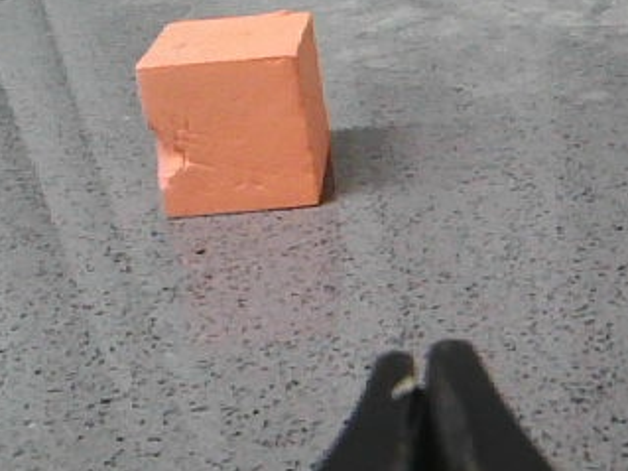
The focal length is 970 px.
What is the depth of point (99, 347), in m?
0.297
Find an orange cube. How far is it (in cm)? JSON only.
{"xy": [231, 87], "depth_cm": 35.2}
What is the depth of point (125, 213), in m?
0.382
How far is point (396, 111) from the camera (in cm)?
46.1
